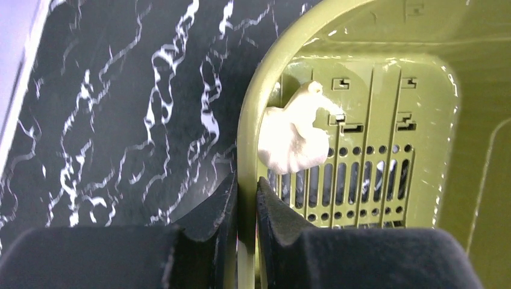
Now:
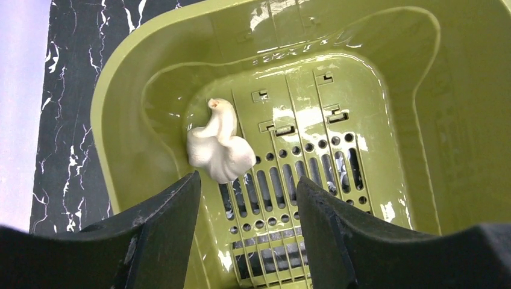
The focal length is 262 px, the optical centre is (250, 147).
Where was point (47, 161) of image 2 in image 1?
[48, 83]
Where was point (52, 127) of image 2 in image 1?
[64, 41]
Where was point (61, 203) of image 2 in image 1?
[58, 141]
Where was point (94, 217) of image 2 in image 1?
[102, 167]
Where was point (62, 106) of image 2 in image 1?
[83, 14]
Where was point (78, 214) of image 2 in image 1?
[80, 159]
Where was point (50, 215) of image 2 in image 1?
[39, 153]
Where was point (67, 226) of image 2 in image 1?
[61, 171]
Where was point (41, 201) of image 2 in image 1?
[29, 133]
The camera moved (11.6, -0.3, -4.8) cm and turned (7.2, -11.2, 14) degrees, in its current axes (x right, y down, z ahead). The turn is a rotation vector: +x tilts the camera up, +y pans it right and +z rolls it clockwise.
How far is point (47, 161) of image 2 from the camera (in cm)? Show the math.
In image 1: (48, 83)
Lens distortion: small
Without the rotation = (48, 83) rotated by (-7.2, 11.2, -14) degrees = (117, 160)
Parallax in x = 117 - 47 = 70 px
Pixels from centre = 117 - 250 = -133 px
Depth = (focal length × move right - pixels from centre × move ahead) / parallax = (262 × 11.6 - (-133) × (-4.8)) / 70 = (3039.2 - 638.4) / 70 = 2400.8 / 70 = 34.3 cm
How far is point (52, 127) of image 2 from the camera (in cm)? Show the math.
In image 1: (64, 41)
Lens distortion: small
Without the rotation = (64, 41) rotated by (-7.2, 11.2, -14) degrees = (123, 122)
Parallax in x = 123 - 52 = 71 px
Pixels from centre = 123 - 250 = -127 px
Depth = (focal length × move right - pixels from centre × move ahead) / parallax = (262 × 11.6 - (-127) × (-4.8)) / 71 = (3039.2 - 609.6) / 71 = 2429.6 / 71 = 34.2 cm
